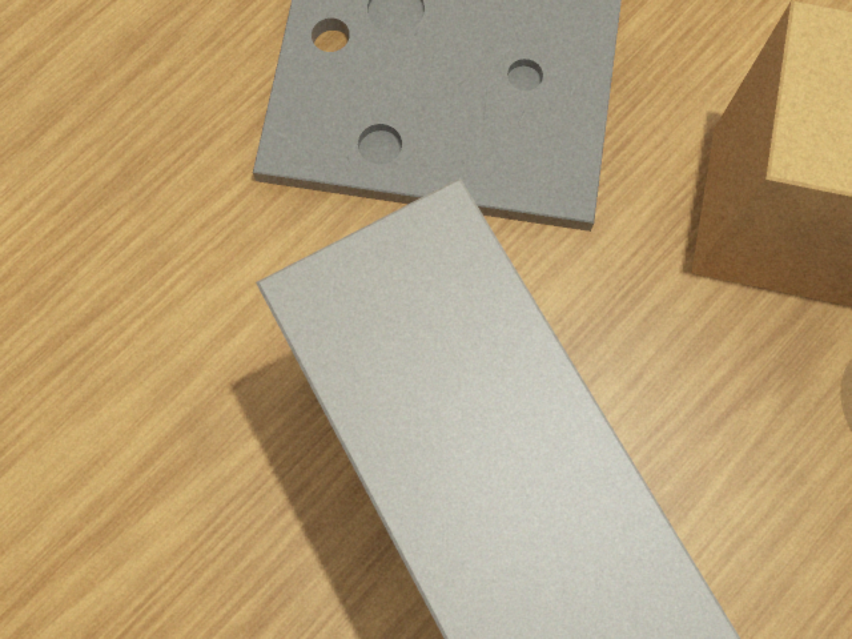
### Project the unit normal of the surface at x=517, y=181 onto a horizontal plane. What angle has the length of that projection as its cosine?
90 deg

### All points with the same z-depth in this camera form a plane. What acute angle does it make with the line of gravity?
74 deg

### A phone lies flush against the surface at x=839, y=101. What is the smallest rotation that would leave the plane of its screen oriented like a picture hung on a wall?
90 deg

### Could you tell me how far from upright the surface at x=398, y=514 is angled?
90 deg

